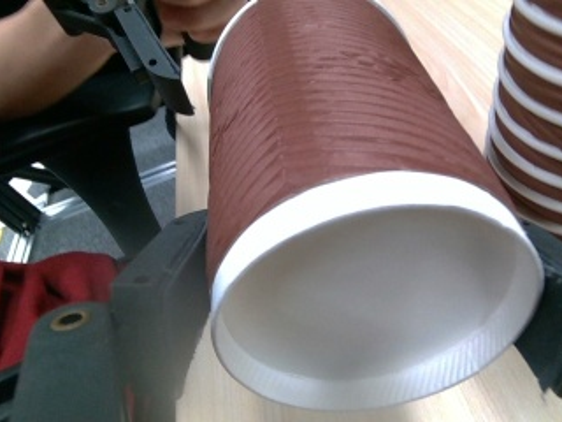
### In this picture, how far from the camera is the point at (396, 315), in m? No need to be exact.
0.08 metres.

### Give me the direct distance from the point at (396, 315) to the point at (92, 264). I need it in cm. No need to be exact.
37 centimetres.

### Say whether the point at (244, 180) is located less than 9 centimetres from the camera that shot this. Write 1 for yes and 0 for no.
1

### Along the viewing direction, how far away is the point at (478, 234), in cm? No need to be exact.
7 centimetres.

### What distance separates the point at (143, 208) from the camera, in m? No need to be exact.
0.54 metres.

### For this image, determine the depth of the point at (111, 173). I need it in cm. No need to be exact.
47 centimetres.

